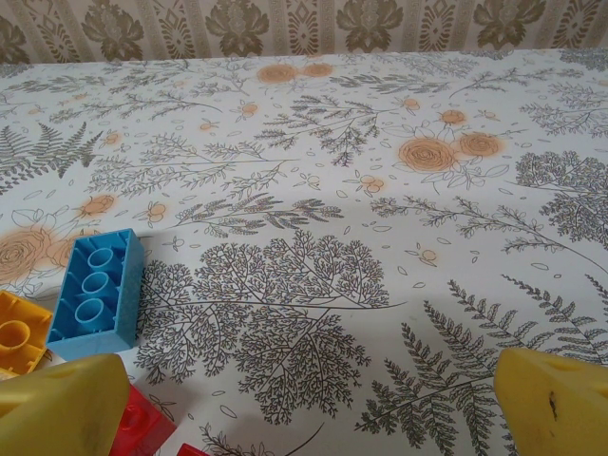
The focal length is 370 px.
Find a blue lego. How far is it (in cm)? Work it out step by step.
Location: (95, 293)
Endpoints: (61, 290), (139, 299)
Span in the image = √((139 - 61)² + (299 - 290)²) = 79 px
True span ≈ 3.7 cm
Depth = focal length × true span / span in the image = 370 × 3.7 / 79 = 17.3 cm
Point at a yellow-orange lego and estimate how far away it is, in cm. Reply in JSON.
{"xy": [19, 332], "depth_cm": 17.6}
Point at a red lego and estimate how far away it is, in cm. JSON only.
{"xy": [142, 423], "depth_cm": 14.2}
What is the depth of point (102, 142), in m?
0.304
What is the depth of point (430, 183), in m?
0.250
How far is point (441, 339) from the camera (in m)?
0.178
